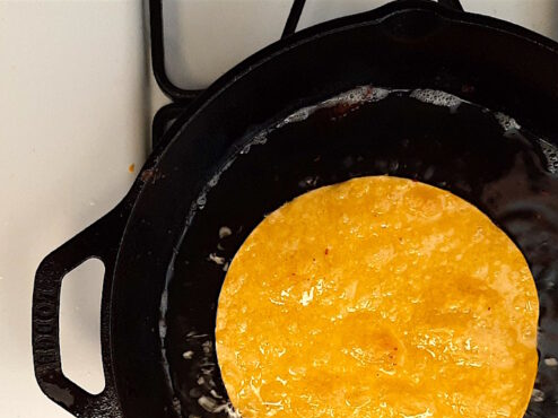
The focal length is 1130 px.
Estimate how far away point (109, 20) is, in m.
0.525
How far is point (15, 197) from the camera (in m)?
0.522
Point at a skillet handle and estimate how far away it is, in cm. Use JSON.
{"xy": [48, 327], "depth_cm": 47.6}
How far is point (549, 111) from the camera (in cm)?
54.6
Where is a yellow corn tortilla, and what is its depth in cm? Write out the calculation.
Location: (378, 333)
Endpoints: (218, 303), (535, 366)
Apparent size = sqrt((535 - 218)^2 + (366 - 303)^2) = 323 px
Actual size: about 15.7 cm
Depth = focal length * actual size / apparent size = 1130 * 15.7 / 323 = 54.9 cm
